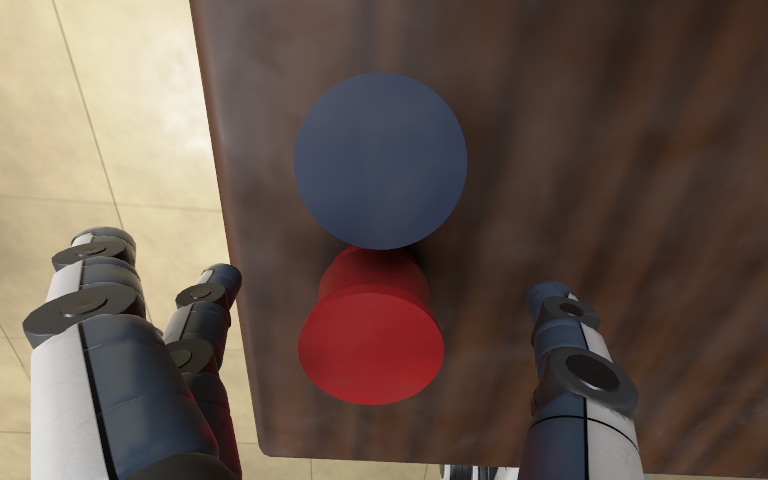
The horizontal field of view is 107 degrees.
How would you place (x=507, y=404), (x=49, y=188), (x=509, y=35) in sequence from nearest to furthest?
1. (x=509, y=35)
2. (x=507, y=404)
3. (x=49, y=188)

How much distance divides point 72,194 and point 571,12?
53.14 inches

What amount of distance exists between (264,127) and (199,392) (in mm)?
113

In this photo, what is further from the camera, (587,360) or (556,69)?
(556,69)

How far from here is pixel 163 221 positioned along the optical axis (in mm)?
959

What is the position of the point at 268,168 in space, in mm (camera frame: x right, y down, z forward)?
(-58, -36, 144)

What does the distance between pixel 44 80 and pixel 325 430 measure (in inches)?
48.06

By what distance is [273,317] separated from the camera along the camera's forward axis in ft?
0.59

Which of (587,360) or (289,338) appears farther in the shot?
(289,338)

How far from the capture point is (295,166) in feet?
0.30

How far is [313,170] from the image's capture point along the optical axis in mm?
93

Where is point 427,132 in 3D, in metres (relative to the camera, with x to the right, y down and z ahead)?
(0.013, -0.033, 0.088)

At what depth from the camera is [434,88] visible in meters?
0.13

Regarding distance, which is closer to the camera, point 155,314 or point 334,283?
point 334,283

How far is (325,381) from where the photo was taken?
0.12m

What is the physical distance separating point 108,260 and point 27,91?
125.3 centimetres

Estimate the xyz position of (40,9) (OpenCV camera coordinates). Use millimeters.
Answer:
(-881, -591, 734)

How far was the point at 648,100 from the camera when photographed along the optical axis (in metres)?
0.13

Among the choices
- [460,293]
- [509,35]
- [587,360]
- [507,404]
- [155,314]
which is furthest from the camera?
[155,314]

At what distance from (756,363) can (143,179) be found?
4.158ft

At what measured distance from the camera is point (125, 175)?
89.9 centimetres

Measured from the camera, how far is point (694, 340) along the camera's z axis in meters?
0.19

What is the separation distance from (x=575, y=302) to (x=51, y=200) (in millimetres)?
1426
